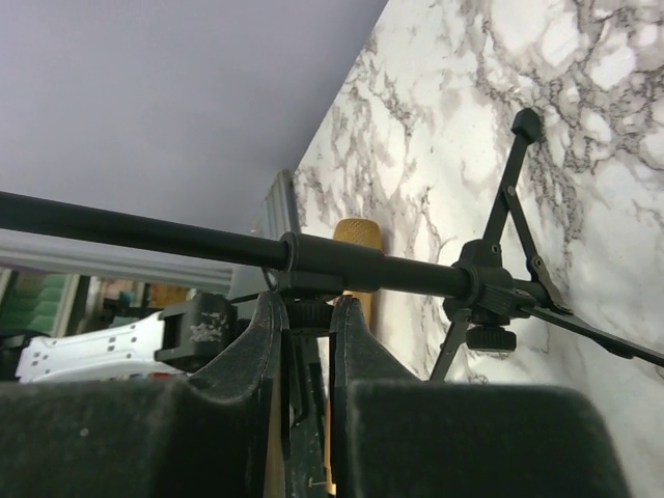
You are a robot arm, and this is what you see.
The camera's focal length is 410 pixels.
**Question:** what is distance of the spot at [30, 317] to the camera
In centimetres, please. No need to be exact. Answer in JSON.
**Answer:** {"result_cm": 206}

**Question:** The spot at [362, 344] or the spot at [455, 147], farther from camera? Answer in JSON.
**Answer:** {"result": "spot at [455, 147]"}

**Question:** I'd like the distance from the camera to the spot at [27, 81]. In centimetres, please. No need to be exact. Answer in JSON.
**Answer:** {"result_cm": 49}

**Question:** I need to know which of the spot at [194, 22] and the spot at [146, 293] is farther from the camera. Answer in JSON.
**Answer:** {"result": "spot at [146, 293]"}

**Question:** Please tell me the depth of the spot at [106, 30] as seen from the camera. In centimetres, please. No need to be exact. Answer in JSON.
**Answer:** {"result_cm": 47}

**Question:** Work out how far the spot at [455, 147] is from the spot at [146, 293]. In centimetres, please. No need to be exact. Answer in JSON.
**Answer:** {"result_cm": 237}

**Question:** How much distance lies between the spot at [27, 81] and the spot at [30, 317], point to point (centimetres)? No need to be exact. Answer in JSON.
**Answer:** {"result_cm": 204}

